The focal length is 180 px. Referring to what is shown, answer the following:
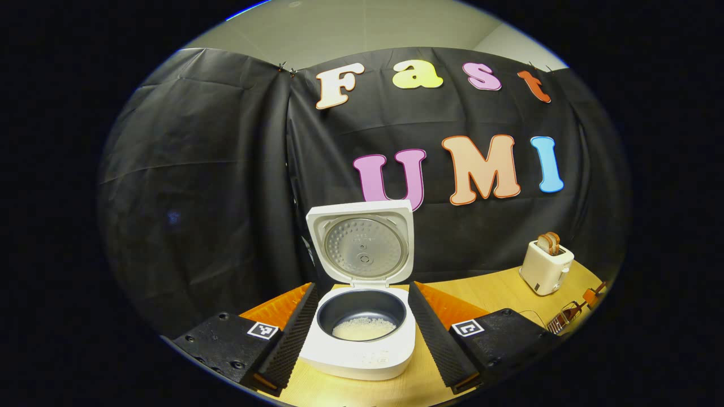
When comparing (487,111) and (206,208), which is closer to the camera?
(206,208)

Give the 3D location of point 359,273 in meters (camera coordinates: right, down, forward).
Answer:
(-0.006, 0.180, 0.409)

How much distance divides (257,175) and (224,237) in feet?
0.973

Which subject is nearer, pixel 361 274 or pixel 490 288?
pixel 361 274

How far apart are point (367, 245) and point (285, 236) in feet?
1.454

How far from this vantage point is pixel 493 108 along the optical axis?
1.576ft

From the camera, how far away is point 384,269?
0.389m

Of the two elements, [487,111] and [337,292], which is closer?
[337,292]

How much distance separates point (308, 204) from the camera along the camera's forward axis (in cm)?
72.7

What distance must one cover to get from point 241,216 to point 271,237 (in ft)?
0.565

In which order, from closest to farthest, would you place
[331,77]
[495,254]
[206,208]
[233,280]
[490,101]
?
1. [206,208]
2. [233,280]
3. [490,101]
4. [495,254]
5. [331,77]

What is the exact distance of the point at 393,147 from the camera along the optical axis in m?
0.652

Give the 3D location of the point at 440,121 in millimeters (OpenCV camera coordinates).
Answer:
(301, -374, 571)

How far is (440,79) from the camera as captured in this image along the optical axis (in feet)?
1.713

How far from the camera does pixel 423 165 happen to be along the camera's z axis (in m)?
0.633

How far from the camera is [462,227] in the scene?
25.13 inches

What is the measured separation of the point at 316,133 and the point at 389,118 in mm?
330

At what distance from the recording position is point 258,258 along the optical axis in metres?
0.564

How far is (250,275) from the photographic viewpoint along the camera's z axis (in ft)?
1.656

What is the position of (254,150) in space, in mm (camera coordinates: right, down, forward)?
(-407, -245, 570)

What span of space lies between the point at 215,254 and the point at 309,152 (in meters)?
0.580

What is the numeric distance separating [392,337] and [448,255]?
0.563m

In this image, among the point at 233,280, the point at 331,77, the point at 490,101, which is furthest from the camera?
the point at 331,77
